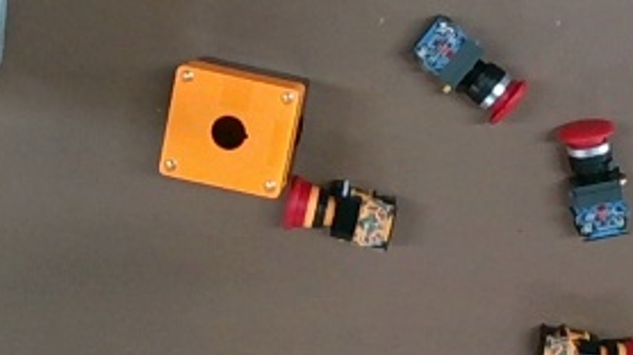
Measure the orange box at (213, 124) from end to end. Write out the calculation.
True size ~ 8.0 cm
Opposite edges: (169, 115), (294, 141)
Apparent size = sqrt((294 - 169)**2 + (141 - 115)**2) = 128 px
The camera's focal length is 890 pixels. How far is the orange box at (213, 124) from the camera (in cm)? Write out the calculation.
Distance = focal length * true size / apparent size = 890 * 8.0 / 128 = 55.6 cm
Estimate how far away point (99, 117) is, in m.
0.61
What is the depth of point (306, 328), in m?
0.64
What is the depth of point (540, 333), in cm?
63.6
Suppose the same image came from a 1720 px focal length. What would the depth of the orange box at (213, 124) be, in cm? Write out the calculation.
Distance = focal length * true size / apparent size = 1720 * 8.0 / 128 = 107.5 cm
